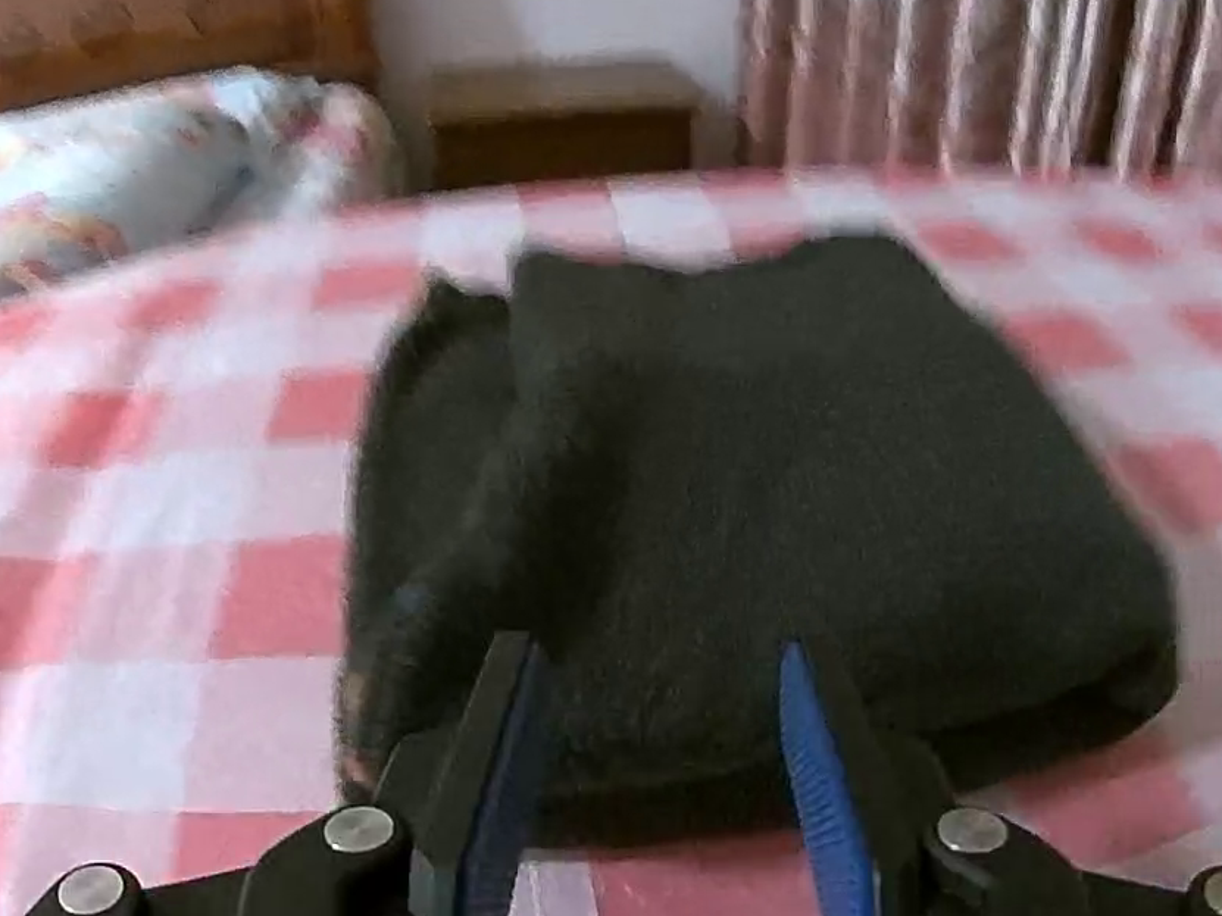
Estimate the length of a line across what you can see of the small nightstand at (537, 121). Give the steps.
Physical size ≈ 46.1 cm
Opposite edges: (429, 130), (698, 109)
Apparent size = √((698 - 429)² + (130 - 109)²) = 270 px
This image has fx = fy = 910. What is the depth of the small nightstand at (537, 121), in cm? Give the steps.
Distance = focal length × physical size / apparent size = 910 × 46.1 / 270 = 155.4 cm
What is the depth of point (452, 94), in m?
1.542
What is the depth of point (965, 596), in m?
0.177
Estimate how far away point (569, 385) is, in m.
0.226
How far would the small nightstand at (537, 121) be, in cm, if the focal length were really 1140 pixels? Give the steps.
Distance = focal length × physical size / apparent size = 1140 × 46.1 / 270 = 194.6 cm
